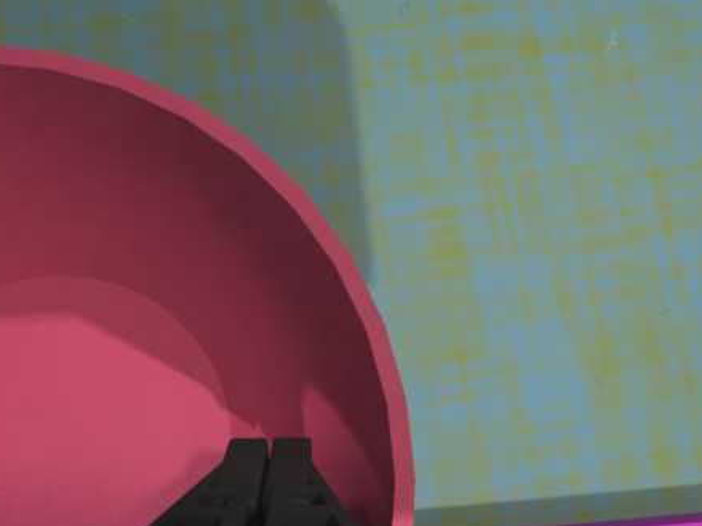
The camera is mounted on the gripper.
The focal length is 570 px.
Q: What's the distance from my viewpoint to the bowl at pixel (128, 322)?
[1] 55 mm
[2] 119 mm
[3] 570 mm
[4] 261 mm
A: 2
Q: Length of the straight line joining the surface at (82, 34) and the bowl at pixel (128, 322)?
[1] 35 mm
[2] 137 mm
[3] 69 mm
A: 3
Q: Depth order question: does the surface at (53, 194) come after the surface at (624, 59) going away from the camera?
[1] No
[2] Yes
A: 1
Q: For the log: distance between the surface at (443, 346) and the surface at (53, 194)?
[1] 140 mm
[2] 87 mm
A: 2
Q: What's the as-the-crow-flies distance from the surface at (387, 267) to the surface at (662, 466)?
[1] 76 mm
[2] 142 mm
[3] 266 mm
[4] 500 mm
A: 1
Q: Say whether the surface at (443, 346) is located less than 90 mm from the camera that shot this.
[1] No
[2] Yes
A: 1
